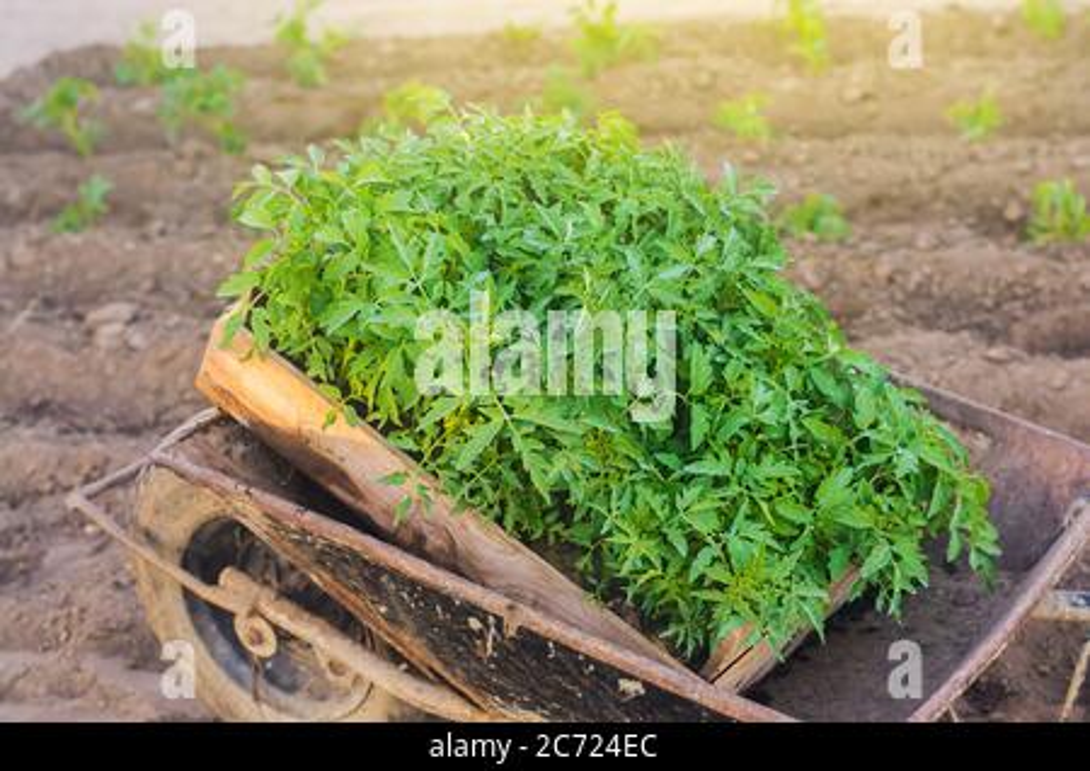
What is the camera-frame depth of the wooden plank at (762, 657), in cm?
335.7
